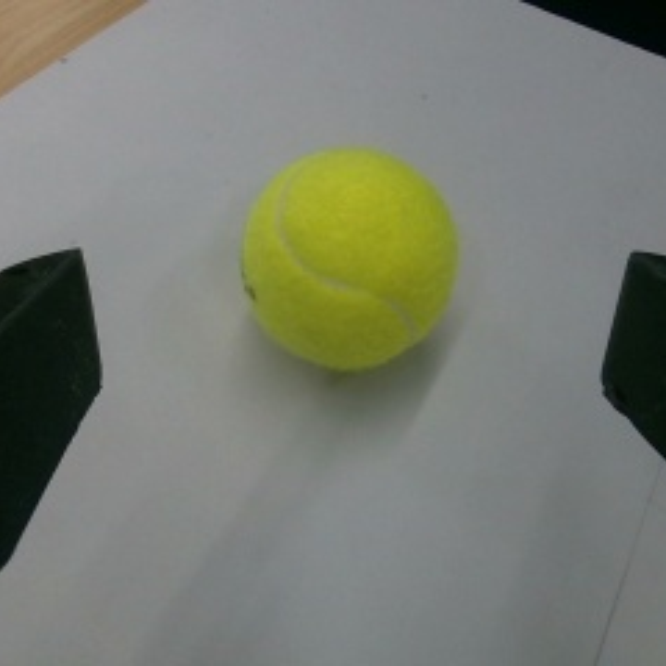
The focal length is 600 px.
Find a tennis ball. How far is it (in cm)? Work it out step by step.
Location: (348, 259)
Opposite edges: (314, 362), (383, 154)
Span in pixels = √((383 − 314)² + (362 − 154)²) = 219 px
True span ≈ 6.2 cm
Depth = focal length × true span / span in pixels = 600 × 6.2 / 219 = 17.0 cm
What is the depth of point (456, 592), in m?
0.169
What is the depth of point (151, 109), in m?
0.269
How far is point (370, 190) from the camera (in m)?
0.162
